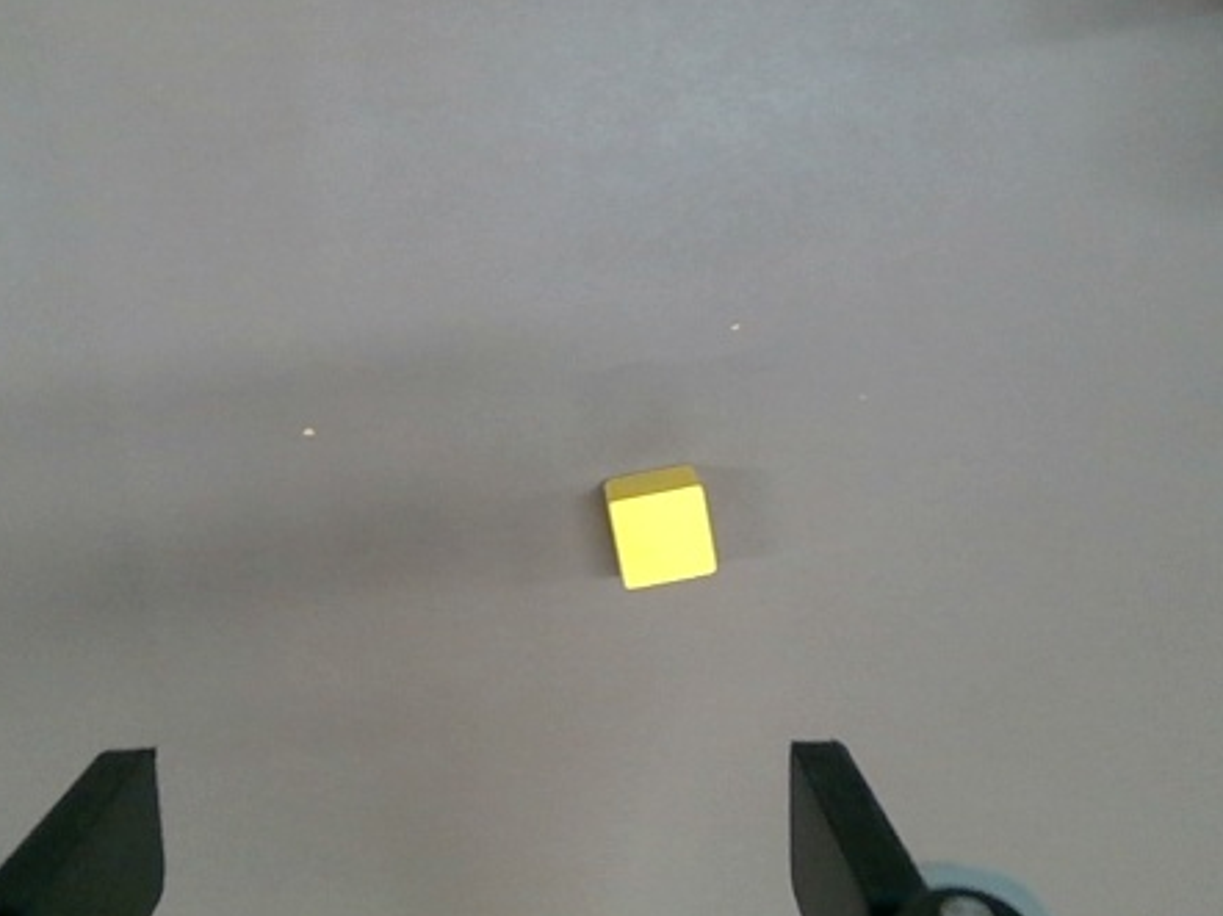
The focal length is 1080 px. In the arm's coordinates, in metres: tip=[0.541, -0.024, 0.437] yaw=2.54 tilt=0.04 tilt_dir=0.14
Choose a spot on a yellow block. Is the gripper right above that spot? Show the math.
Yellow block: pixel (659, 510)
Going straight down, the gripper lands at: (543, 367)
Gap right in the picture ~ 0.060 m
Gap up in the picture ~ -0.070 m
Picture right, in the arm's axes = (cos(yaw), sin(yaw)) = (cos(2.54), sin(2.54)) = (-0.824, 0.566)
Picture up, in the arm's axes = (-sin(yaw), cos(yaw)) = (-0.566, -0.824)
Move = gap right * picture right + gap up * picture up = 0.060 * (-0.824, 0.566) + (-0.070) * (-0.566, -0.824) = (-0.010, 0.092) m
New position = tip + move = (0.541, -0.024) + (-0.010, 0.092) = (0.531, 0.068) m
Distance to move = sqrt((-0.010)**2 + 0.092**2) = 0.093 m
Lined up (within 0.02 m)? 0.093 >= 0.02, so no
